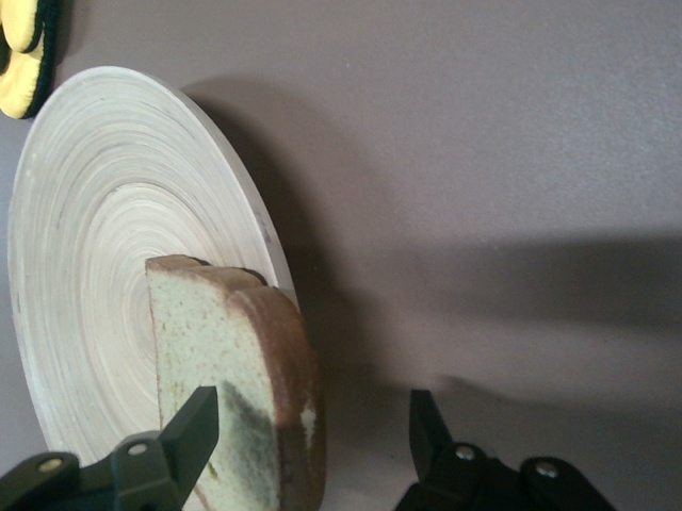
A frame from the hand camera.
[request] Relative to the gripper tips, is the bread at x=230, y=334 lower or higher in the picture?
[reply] higher
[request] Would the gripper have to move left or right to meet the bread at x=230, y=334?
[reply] left
